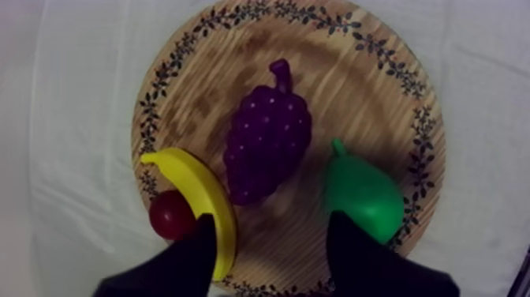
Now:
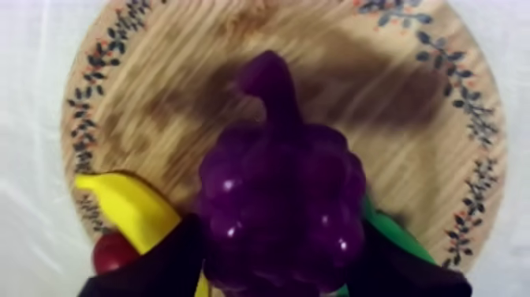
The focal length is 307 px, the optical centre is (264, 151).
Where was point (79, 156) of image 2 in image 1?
[145, 140]
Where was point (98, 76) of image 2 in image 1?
[162, 84]
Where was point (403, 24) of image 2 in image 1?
[343, 31]
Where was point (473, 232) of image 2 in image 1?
[429, 167]
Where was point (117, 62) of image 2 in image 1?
[176, 74]
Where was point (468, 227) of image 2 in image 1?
[424, 163]
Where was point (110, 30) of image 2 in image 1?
[172, 54]
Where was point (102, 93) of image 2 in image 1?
[165, 95]
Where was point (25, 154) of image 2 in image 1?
[97, 150]
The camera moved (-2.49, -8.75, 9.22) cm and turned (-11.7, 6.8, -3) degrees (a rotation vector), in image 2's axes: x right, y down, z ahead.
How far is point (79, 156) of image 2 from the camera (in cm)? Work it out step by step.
In image 1: (145, 140)
Lens distortion: too large to triangulate
Depth by eye ≈ 20.7 cm
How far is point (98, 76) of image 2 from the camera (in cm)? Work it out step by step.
In image 1: (162, 84)
Lens distortion: too large to triangulate
Depth by eye ≈ 18.2 cm
